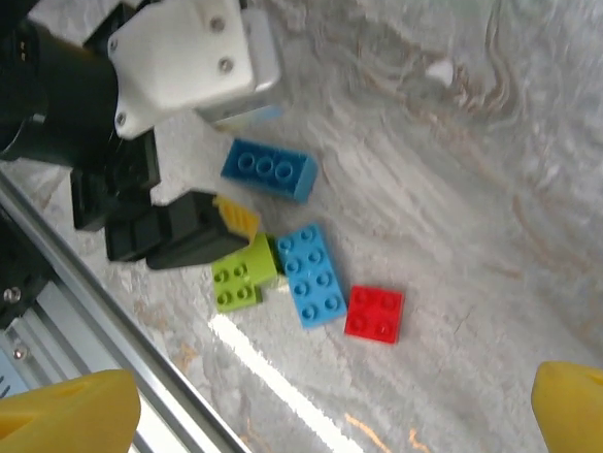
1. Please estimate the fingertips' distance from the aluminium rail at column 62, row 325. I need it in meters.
0.338 meters, roughly.
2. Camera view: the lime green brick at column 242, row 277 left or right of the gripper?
left
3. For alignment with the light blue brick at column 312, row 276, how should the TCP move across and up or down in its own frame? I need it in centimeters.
Move 1.2 centimeters left and 6.6 centimeters down.
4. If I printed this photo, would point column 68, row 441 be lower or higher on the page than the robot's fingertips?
In the photo, point column 68, row 441 appears lower than the robot's fingertips.
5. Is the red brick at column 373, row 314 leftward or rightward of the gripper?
Right, I think.
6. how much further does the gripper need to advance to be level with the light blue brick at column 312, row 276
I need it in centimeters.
Around 15.7 centimeters forward.
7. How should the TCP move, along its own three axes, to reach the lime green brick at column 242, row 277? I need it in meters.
It's 0.063 meters left, 0.079 meters down and 0.176 meters forward in the gripper's frame.
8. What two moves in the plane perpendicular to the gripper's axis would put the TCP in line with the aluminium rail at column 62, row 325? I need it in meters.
Aligning the claw with the aluminium rail at column 62, row 325 in gripper coordinates takes 0.228 meters left and 0.144 meters down.
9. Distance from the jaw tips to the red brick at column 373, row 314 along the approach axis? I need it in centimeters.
Close to 13.3 centimeters.
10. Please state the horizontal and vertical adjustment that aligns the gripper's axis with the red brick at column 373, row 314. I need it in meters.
In the end effector's frame, pointing the fingers straight at the red brick at column 373, row 314 calls for a shift of 0.025 meters right and 0.079 meters down.
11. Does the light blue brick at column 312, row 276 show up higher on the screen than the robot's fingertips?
Yes.
